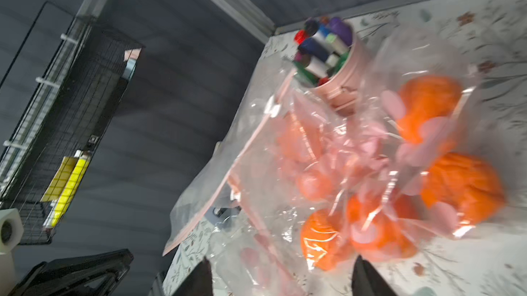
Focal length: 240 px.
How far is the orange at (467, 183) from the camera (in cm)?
21.3
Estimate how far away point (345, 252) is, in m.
0.29
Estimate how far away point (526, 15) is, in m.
0.27
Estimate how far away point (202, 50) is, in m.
0.65
